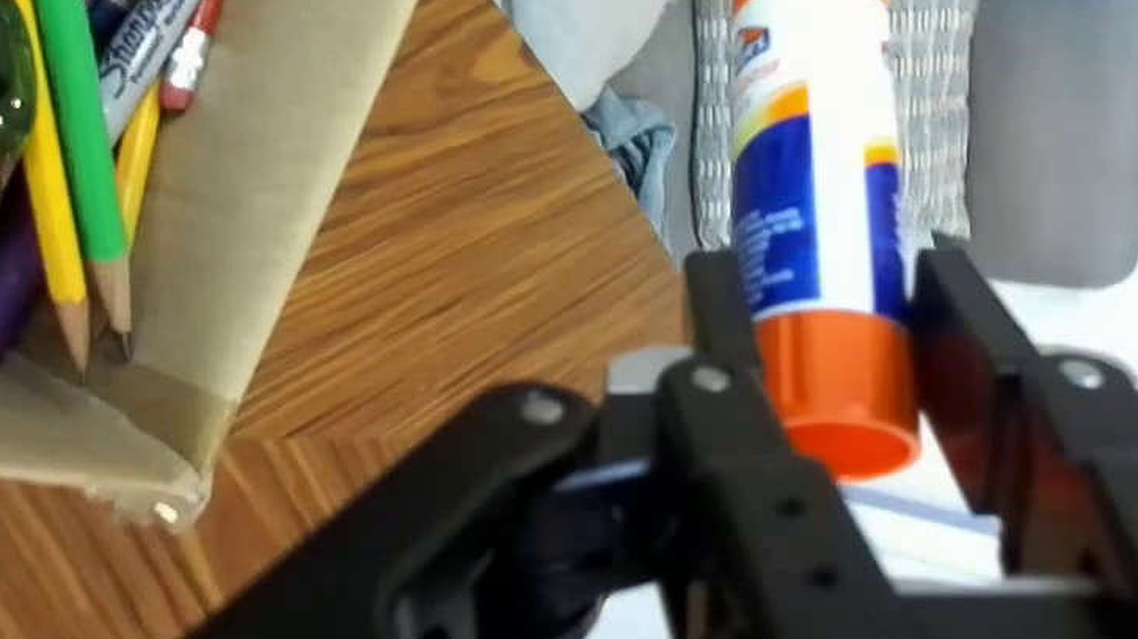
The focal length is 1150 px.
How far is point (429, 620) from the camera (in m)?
0.10
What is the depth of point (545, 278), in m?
0.52
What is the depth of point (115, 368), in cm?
25.1
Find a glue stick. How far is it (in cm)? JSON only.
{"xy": [815, 104], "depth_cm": 17.6}
